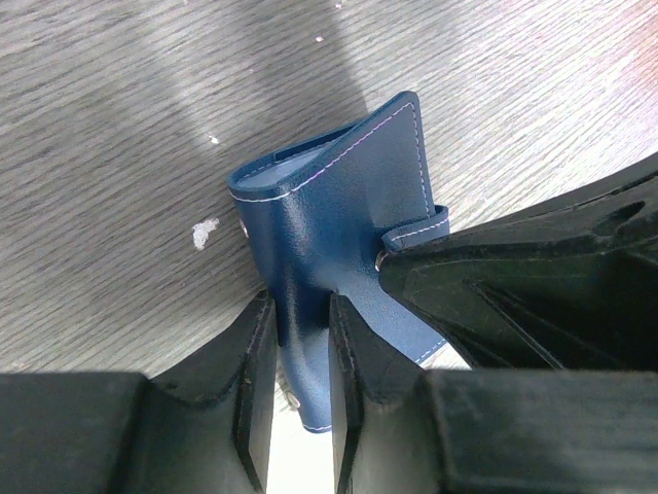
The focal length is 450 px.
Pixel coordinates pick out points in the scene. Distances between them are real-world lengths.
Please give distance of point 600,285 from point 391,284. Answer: 2.7 inches
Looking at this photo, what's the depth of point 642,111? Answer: 10.5 inches
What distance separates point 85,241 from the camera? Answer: 4.5 inches
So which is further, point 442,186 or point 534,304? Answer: point 442,186
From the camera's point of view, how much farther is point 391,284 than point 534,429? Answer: 4.6 inches
